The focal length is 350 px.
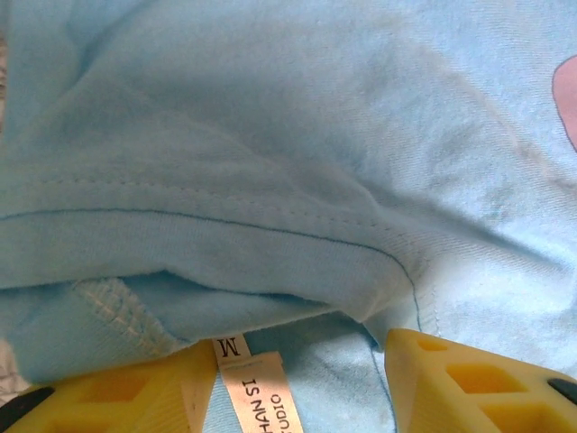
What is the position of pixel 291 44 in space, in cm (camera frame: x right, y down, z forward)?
(0.0, -4.8, 9.8)

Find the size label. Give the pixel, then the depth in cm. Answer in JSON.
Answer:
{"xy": [257, 389], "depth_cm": 10.3}

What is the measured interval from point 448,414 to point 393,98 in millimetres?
82

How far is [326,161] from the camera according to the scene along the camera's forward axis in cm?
10.0

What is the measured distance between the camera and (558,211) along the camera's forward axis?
0.11 meters

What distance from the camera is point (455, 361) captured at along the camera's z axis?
0.233ft

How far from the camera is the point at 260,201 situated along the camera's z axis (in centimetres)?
9.0

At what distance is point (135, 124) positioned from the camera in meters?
0.09

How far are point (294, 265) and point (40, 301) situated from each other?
0.186ft

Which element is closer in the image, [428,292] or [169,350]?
[169,350]

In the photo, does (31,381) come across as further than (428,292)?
No

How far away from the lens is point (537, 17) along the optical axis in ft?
0.35

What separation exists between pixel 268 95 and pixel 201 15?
0.089 ft

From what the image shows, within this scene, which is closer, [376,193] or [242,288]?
[242,288]

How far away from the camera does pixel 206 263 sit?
0.268 feet

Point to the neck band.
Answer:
(181, 253)

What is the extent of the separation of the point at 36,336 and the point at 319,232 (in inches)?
2.64

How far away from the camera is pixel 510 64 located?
0.368 feet

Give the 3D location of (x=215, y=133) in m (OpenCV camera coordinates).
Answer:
(-0.020, -0.023, 0.094)
